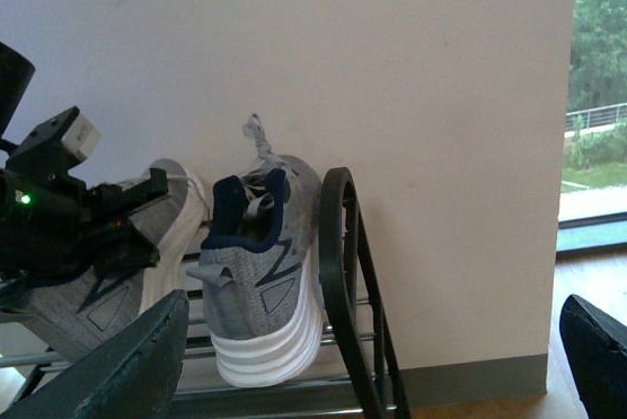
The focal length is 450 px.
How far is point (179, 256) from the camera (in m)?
0.393
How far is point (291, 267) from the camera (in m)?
0.334
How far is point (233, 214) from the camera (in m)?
0.355
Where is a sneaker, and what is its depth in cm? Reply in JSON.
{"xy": [256, 270], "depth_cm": 30.0}
